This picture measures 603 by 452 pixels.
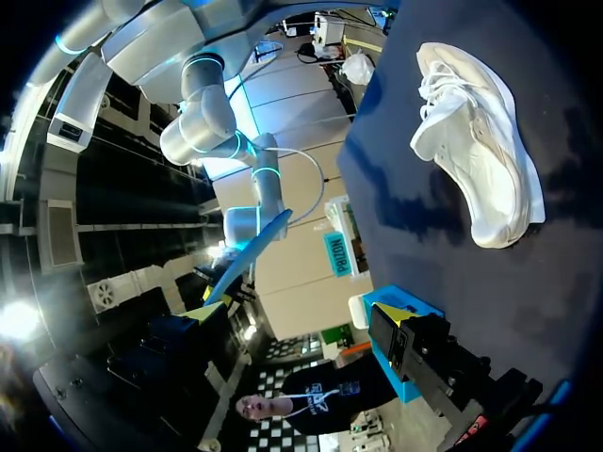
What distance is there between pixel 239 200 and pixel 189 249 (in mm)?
5493

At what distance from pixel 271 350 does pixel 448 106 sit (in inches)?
266.14

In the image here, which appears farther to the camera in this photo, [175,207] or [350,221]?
[175,207]

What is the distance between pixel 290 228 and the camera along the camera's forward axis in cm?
234.8

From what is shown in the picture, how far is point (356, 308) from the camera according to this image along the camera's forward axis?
2.126 metres

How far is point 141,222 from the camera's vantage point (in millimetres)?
4236

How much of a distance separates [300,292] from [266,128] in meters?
2.110

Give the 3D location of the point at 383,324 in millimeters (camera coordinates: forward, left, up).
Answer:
(89, -44, -49)

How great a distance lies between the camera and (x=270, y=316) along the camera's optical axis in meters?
2.587

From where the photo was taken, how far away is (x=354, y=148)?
0.722 metres

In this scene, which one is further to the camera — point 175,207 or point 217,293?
point 175,207

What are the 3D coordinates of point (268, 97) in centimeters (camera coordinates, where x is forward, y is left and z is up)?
(206.8, 39.8, 166.6)

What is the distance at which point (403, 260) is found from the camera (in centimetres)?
58.9

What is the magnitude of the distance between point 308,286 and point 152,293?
5278mm

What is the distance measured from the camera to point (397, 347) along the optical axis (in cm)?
7.2

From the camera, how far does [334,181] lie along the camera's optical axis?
2144 mm

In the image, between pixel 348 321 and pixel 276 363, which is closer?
pixel 348 321

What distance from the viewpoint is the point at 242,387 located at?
18.401 feet

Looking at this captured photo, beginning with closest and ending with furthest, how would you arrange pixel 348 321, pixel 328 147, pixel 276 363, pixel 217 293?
pixel 217 293 → pixel 328 147 → pixel 348 321 → pixel 276 363

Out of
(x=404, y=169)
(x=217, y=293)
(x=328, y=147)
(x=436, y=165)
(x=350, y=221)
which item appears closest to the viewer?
(x=217, y=293)

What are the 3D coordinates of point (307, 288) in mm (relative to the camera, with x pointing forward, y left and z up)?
(2518, -101, -755)

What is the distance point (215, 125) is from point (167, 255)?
6.568m

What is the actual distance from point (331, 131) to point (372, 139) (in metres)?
1.777
